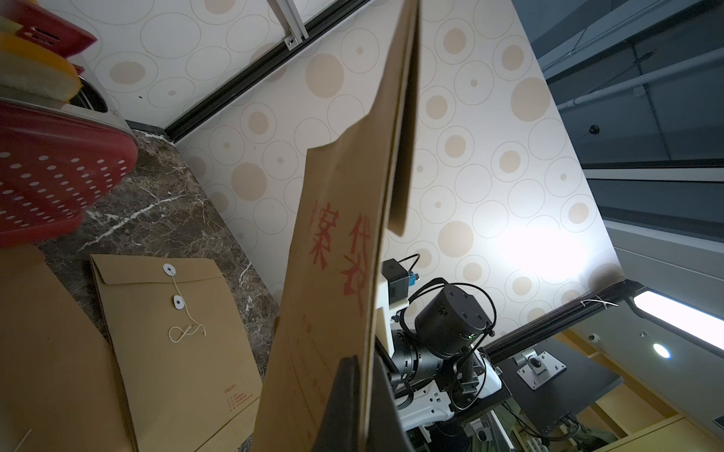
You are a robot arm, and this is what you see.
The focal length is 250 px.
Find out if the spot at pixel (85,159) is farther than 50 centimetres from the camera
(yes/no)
No.
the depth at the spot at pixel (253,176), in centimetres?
74.7
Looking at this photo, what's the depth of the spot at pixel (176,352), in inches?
15.9
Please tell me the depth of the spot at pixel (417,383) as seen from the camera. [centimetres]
30.9
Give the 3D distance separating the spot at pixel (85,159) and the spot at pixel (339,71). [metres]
0.599
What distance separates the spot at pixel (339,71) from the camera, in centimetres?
69.6
